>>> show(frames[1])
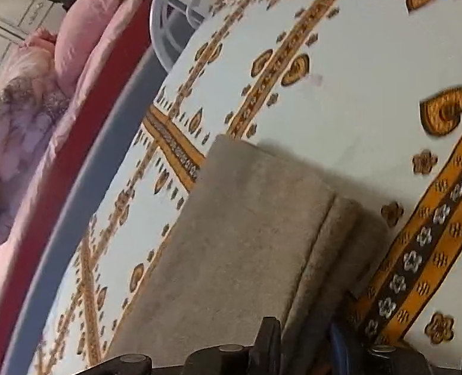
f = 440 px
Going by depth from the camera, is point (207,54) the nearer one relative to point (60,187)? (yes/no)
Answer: Yes
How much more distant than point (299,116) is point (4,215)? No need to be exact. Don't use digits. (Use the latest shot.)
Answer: One hundred six centimetres
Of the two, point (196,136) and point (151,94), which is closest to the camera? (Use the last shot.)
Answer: Point (196,136)
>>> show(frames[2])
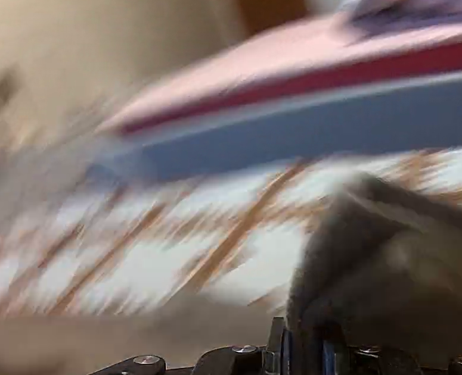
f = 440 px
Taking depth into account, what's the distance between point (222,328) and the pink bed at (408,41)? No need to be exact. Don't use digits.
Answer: Ninety-eight centimetres
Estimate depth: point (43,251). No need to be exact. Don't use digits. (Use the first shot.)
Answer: One hundred twenty-one centimetres
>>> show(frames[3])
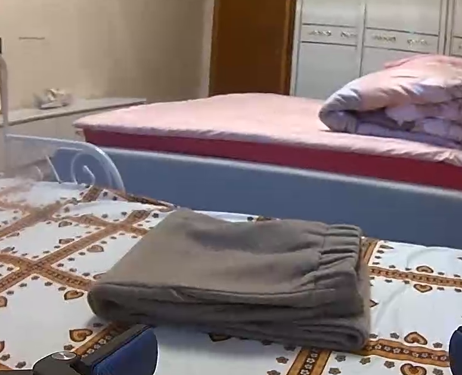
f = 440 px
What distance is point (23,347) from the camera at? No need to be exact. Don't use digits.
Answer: Forty-one centimetres
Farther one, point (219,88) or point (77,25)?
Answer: Point (219,88)
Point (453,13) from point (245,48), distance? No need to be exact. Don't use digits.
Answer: Two hundred seventeen centimetres
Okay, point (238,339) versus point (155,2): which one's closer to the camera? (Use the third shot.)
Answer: Point (238,339)
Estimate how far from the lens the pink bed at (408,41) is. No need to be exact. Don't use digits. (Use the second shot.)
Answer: One hundred five centimetres
